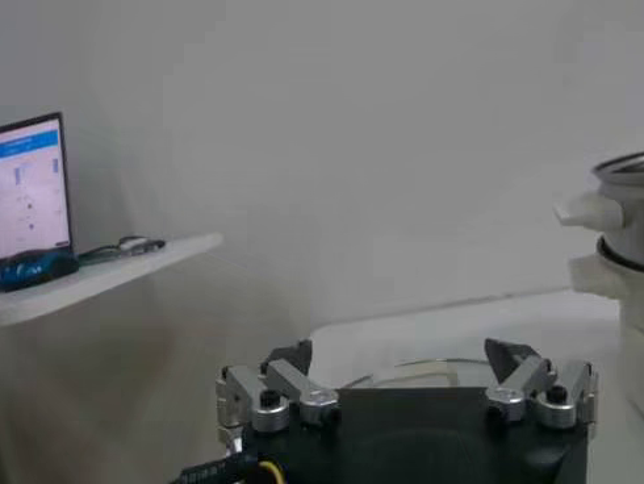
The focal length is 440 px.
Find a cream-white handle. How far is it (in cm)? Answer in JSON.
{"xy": [593, 212], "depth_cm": 34.5}
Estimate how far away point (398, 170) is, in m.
0.739
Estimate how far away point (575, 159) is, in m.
0.685
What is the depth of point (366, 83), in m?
0.716
